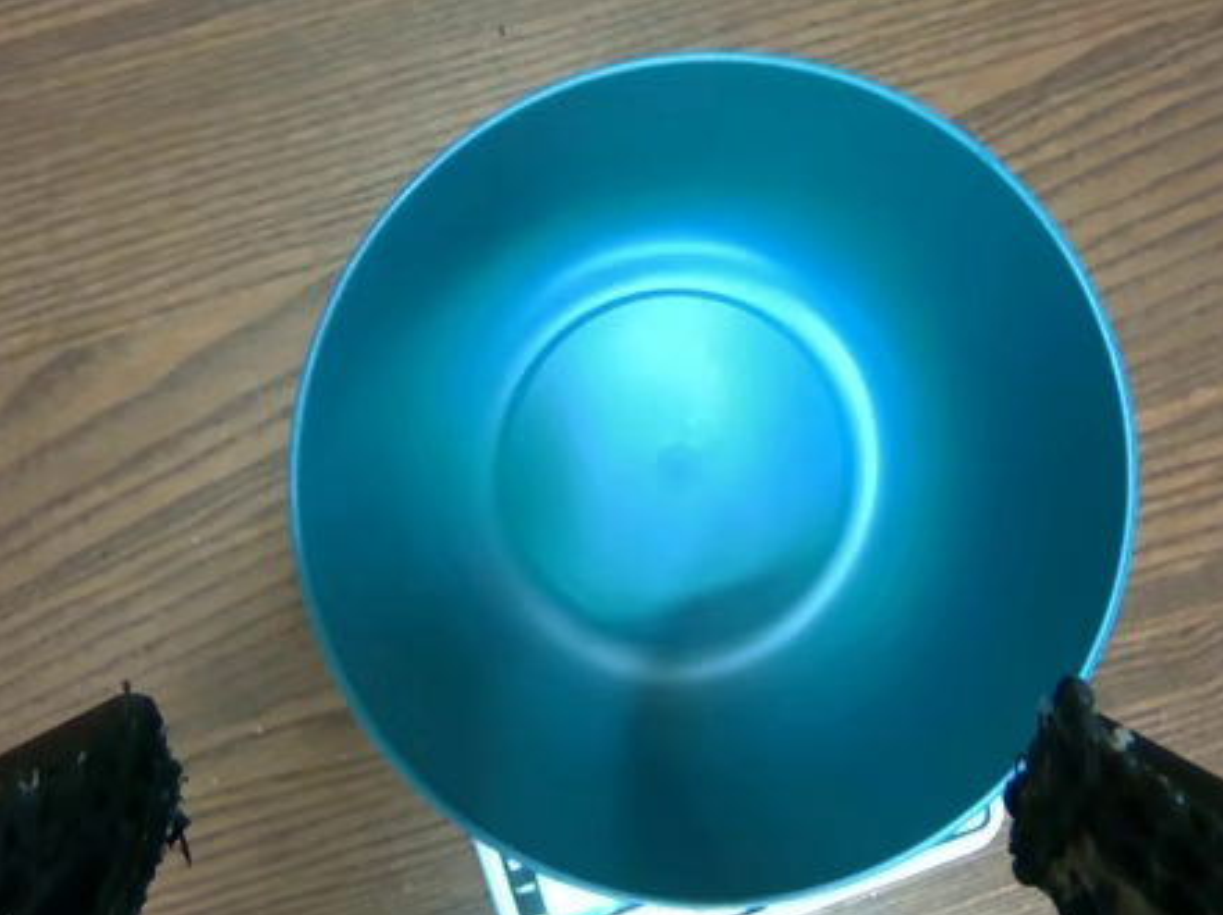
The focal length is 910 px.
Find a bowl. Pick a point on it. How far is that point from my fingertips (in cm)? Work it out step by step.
Where the fingertips would meet: pixel (607, 751), depth ≈ 9.5 cm
Bowl: pixel (714, 486), depth ≈ 24.1 cm
Forward = object depth - fingertip depth = 24.1 - 9.5 = 14.6 cm
Right of the fingertips ≈ 2.7 cm
Down from the fingertips ≈ -1.9 cm
Total distance = sqrt(forward^2 + right^2 + down^2) = sqrt(14.6^2 + 2.7^2 + (-1.9)^2) = 15.0 cm
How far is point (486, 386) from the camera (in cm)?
22.8
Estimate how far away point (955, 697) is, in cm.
20.1
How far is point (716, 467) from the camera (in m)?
0.241
